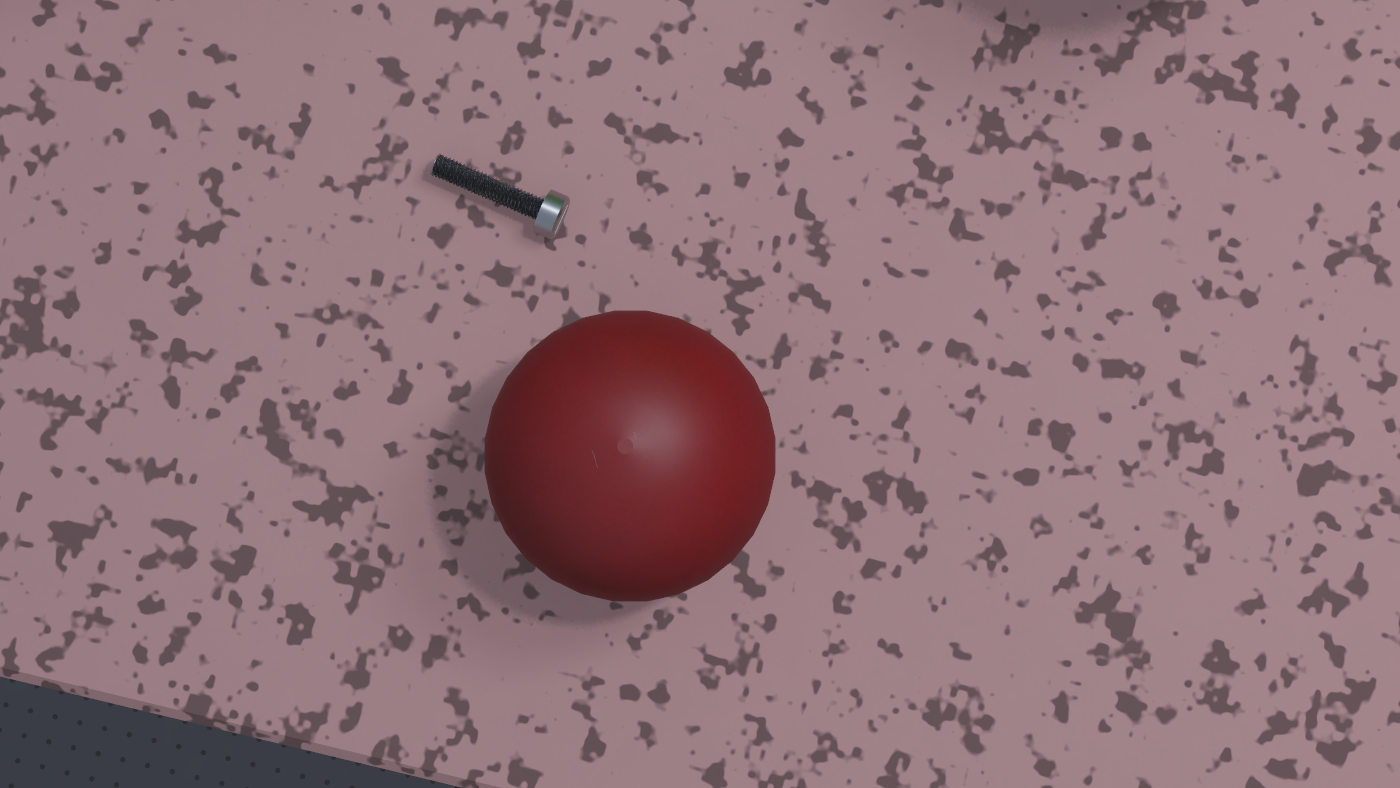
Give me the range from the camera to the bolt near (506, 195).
It's 55.9 cm away.
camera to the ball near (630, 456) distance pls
Close to 50.4 cm.
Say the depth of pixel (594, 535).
50.8 cm or so.
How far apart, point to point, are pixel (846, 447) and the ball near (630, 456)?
Around 7.1 cm, point to point.
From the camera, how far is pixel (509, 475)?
The camera is 51.5 cm from pixel (509, 475).
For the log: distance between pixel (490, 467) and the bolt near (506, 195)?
Just about 6.6 cm.
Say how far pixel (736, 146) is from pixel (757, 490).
Close to 8.4 cm.
